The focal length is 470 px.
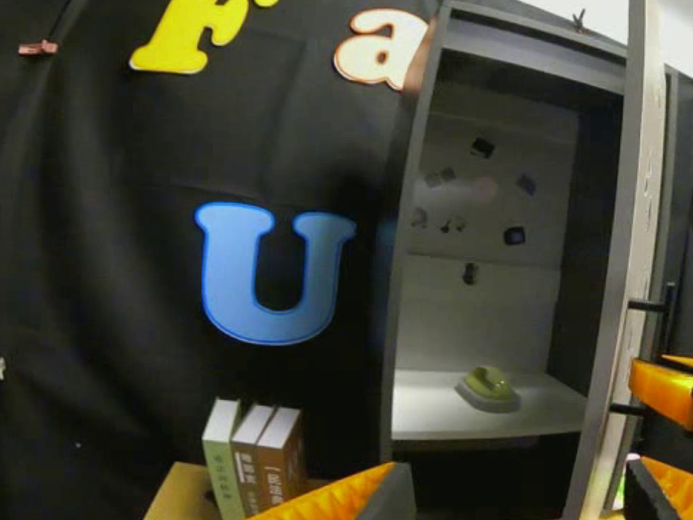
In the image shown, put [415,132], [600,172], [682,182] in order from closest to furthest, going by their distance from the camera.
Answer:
[415,132], [600,172], [682,182]

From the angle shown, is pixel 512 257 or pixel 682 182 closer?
pixel 512 257

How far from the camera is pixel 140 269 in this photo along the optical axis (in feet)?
2.982

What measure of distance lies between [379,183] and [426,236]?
19.0cm

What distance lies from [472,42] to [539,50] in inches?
4.05

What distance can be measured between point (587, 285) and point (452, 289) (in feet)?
0.840

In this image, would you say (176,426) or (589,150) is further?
(176,426)

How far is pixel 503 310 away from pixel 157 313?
72.0cm

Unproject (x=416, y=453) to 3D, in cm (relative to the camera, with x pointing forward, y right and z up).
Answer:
(82.5, 11.0, -43.1)

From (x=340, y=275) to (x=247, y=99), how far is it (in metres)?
0.468

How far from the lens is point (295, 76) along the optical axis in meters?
0.931

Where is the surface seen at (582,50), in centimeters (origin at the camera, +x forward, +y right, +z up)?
(55.0, 32.5, 36.4)

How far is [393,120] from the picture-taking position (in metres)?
0.963

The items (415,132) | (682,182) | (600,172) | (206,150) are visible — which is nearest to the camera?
(415,132)

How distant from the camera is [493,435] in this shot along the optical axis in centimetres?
55.9

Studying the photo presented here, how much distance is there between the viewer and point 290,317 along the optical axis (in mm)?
947

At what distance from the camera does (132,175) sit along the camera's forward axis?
2.946ft

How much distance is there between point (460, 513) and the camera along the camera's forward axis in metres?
0.615

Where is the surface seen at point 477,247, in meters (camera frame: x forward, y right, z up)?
(0.845, 0.250, 0.026)

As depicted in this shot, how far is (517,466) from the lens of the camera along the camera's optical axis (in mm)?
755

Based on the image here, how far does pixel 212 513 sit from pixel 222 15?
1144mm

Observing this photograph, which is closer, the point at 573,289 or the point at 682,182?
the point at 573,289

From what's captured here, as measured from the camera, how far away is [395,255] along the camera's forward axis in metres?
0.533
